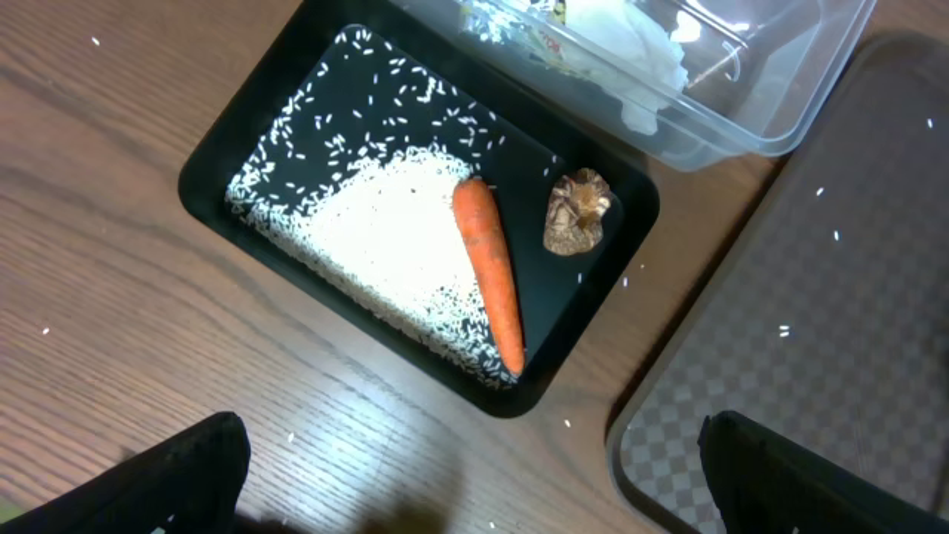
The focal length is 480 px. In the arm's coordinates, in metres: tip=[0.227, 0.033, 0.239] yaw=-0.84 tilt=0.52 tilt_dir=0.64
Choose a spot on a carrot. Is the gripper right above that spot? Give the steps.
Carrot: at (472, 202)
Where the gripper would land: (456, 336)
Error right in the image ≈ 0.009 m
Error up in the image ≈ 0.091 m
Image right, in the arm's axes = (cos(yaw), sin(yaw)) = (cos(-0.84), sin(-0.84)) = (0.667, -0.745)
Image up, in the arm's axes = (-sin(yaw), cos(yaw)) = (0.745, 0.667)
Move = error right × image right + error up × image up = 0.009 × (0.667, -0.745) + 0.091 × (0.745, 0.667) = (0.074, 0.054) m
Target = tip + move = (0.227, 0.033) + (0.074, 0.054) = (0.301, 0.087) m
Distance to move = √(0.074² + 0.054²) = 0.092 m
Lined up (within 0.02 m)? 0.092 ≥ 0.02, so no
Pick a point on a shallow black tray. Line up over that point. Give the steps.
Shallow black tray: at (561, 298)
Where the gripper would land: (456, 336)
Error right in the image ≈ 0.074 m
Error up in the image ≈ 0.027 m
Image right, in the arm's axes = (cos(yaw), sin(yaw)) = (cos(-0.84), sin(-0.84)) = (0.667, -0.745)
Image up, in the arm's axes = (-sin(yaw), cos(yaw)) = (0.745, 0.667)
Move = error right × image right + error up × image up = 0.074 × (0.667, -0.745) + 0.027 × (0.745, 0.667) = (0.069, -0.037) m
Target = tip + move = (0.227, 0.033) + (0.069, -0.037) = (0.296, -0.004) m
Distance to move = √(0.069² + (-0.037)²) = 0.078 m
Lined up before moving (within 0.02 m)? 0.078 ≥ 0.02, so no
